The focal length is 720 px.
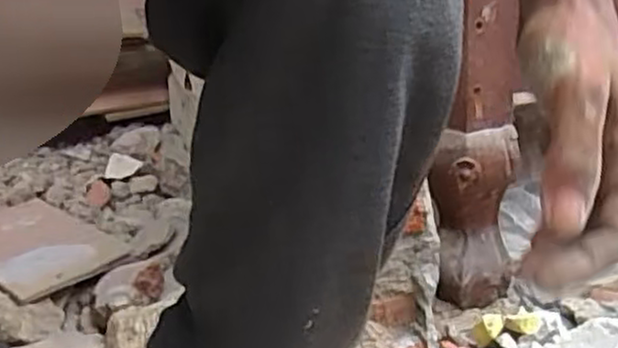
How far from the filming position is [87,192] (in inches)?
46.12

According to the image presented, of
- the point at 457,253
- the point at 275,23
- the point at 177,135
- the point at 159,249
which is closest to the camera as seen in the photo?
the point at 275,23

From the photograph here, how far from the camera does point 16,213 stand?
42.44 inches

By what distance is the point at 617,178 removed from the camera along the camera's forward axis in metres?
0.32

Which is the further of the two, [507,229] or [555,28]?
[507,229]

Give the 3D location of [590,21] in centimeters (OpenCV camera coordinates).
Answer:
(12.7, -6.9, 32.6)

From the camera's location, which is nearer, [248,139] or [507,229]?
[248,139]

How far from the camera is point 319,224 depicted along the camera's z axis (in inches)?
13.82

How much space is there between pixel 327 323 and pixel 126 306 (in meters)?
0.53

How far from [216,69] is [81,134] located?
43.80 inches

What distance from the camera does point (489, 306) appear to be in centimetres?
112.4

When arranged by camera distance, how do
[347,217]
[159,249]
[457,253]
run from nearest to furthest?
1. [347,217]
2. [159,249]
3. [457,253]

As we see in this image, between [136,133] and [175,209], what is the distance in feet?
0.81

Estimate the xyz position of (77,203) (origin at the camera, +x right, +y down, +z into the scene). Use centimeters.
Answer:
(-36.6, 4.6, 114.4)

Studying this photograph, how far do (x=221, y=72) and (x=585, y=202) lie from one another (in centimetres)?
18.0

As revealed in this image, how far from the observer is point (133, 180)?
1.18 m

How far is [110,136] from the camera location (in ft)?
4.42

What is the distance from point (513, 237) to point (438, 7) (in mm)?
935

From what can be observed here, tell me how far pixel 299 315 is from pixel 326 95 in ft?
0.43

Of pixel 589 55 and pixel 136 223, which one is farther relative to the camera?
pixel 136 223

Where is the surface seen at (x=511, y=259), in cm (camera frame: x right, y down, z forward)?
(31.7, 13.4, 112.6)

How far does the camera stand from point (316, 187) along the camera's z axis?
1.121 feet

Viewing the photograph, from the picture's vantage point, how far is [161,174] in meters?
1.18
